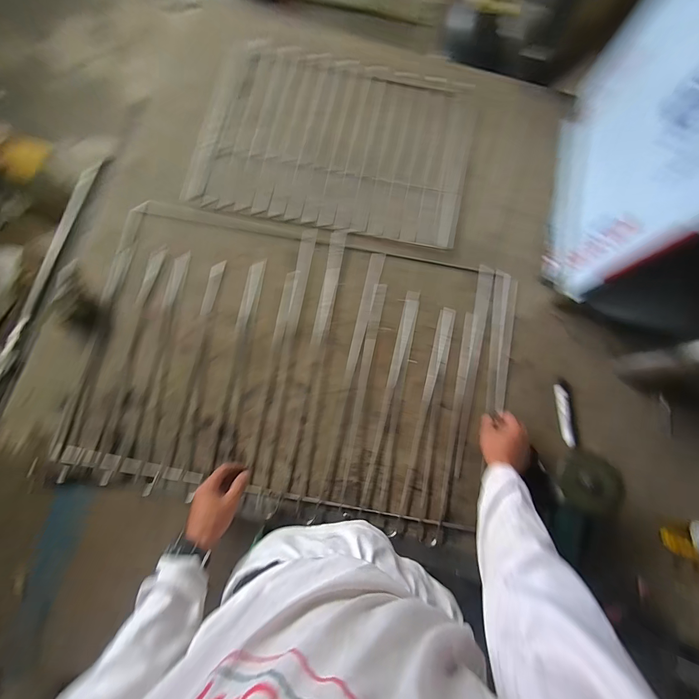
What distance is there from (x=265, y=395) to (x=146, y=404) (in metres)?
0.248

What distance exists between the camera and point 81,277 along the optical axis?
0.697 metres

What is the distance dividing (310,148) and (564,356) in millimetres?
774

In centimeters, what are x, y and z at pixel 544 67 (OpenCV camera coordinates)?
(53.2, -77.0, 87.2)

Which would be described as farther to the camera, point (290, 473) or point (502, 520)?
point (290, 473)

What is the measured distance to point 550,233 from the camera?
2.460 feet

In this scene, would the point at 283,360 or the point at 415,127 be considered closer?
the point at 283,360

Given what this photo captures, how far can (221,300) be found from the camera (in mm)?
709

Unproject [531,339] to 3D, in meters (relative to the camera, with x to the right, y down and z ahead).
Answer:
(0.410, -0.023, 0.722)

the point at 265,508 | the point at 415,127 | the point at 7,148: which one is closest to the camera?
the point at 265,508

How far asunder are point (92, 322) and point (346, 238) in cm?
57.3

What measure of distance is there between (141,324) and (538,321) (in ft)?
2.881

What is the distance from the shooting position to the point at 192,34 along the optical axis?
882mm

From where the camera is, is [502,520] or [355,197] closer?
[502,520]

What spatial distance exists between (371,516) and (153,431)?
475 millimetres

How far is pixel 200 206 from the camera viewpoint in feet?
2.461

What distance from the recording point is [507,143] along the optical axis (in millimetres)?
806

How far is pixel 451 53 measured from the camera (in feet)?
3.470

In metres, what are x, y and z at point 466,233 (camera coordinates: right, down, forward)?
(0.275, -0.273, 0.753)

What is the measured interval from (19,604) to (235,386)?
4.975 feet

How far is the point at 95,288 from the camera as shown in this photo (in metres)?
0.700

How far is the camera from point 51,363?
669mm

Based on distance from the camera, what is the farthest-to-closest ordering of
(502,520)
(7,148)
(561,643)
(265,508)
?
(7,148), (265,508), (502,520), (561,643)
